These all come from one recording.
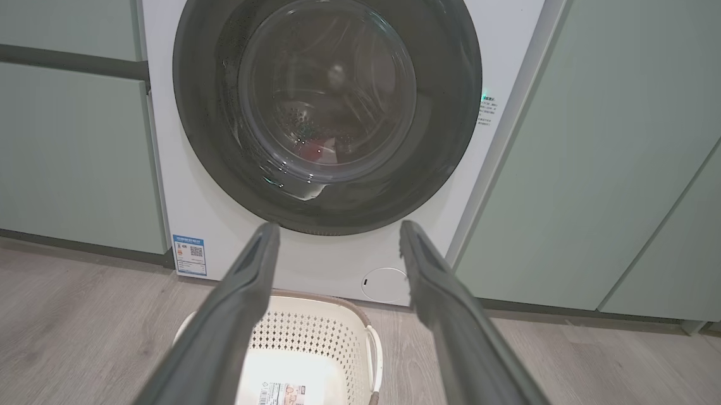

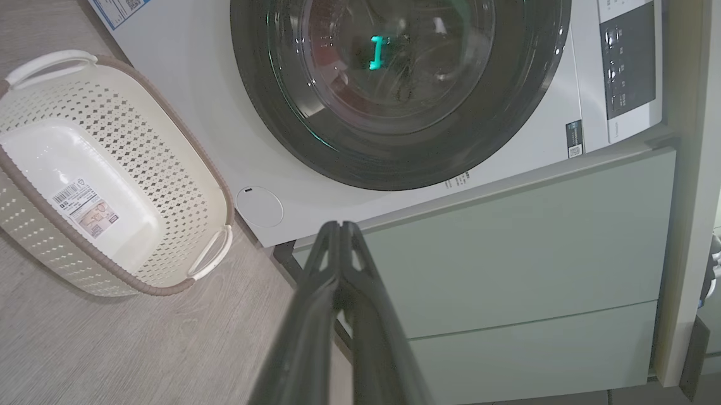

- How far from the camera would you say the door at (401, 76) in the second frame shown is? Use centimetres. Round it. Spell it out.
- Fifty-three centimetres
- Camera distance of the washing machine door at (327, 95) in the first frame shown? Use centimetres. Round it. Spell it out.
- Fifty-five centimetres
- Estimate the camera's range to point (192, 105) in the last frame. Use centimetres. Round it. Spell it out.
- Fifty-nine centimetres
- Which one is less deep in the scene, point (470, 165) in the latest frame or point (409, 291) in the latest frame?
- Point (470, 165) in the latest frame
